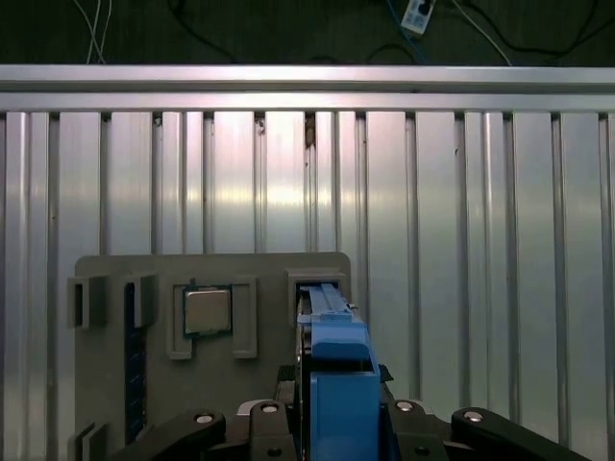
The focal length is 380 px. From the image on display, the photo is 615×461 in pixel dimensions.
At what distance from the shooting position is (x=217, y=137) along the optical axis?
11.75 inches

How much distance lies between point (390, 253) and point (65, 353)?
0.862 ft

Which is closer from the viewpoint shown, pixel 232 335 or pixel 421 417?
pixel 421 417

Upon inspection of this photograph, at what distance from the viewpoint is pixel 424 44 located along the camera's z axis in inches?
45.98

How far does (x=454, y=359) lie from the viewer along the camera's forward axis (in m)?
0.30

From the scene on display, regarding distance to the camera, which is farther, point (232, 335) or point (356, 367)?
point (232, 335)

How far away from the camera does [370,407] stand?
0.12 m

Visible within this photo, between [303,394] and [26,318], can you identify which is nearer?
[303,394]

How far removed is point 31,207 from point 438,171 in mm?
321

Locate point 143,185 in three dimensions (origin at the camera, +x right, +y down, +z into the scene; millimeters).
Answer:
(-126, -38, 296)

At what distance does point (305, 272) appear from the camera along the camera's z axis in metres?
0.27

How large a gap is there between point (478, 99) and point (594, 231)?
14.3 cm

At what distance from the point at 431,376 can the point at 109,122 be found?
0.33 m

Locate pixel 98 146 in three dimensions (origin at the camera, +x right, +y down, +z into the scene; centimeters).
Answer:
(-16.2, -6.9, 29.6)

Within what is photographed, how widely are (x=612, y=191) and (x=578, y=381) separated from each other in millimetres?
156

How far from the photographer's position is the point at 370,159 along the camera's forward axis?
30.2 cm

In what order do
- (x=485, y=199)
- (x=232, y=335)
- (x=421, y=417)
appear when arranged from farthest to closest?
1. (x=485, y=199)
2. (x=232, y=335)
3. (x=421, y=417)

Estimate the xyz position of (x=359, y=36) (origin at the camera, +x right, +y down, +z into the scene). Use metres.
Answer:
(0.167, -0.605, 1.157)

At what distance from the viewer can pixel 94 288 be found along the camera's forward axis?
0.27m

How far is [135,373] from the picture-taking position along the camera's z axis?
0.882 feet

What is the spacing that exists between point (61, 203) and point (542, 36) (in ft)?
4.69

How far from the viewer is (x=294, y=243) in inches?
11.71

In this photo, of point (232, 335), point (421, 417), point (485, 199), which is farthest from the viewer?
point (485, 199)
